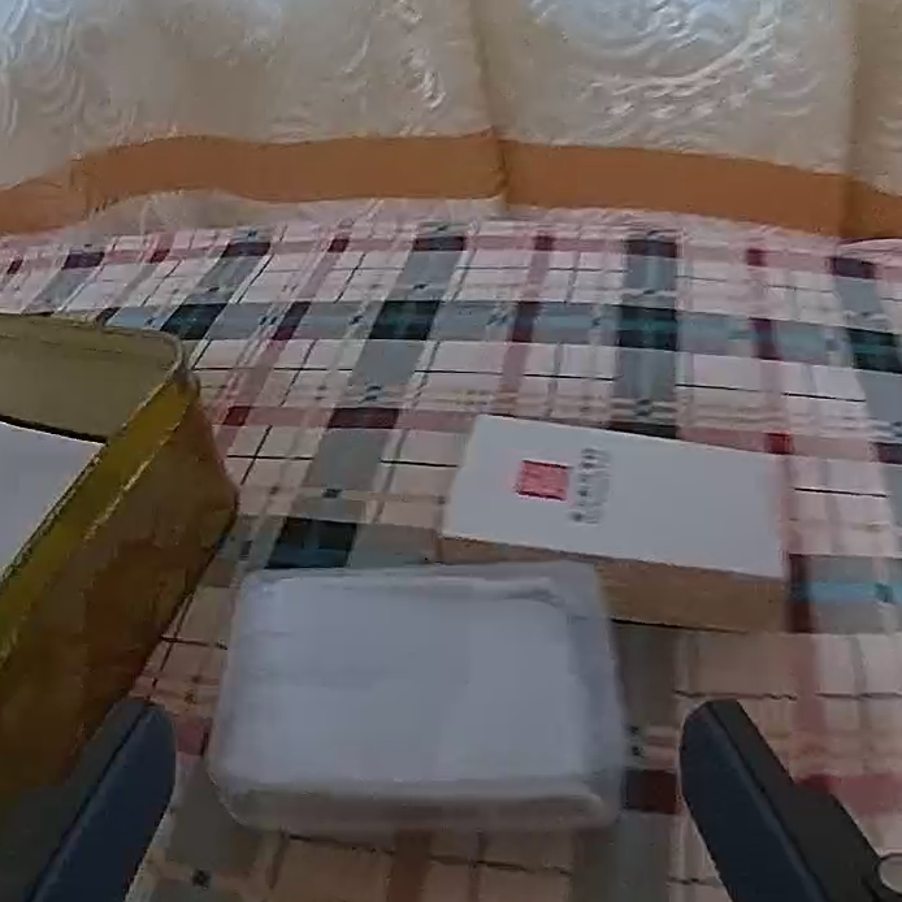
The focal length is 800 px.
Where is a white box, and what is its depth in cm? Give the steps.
Location: (677, 529)
Endpoints: (449, 501), (782, 548)
Size in the image = sqrt((782 - 449)^2 + (548 - 501)^2) = 336 px
True size ≈ 7.6 cm
Distance = focal length * true size / size in the image = 800 * 7.6 / 336 = 18.1 cm
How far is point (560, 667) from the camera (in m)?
0.15
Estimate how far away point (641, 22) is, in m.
0.25
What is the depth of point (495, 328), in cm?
27.0
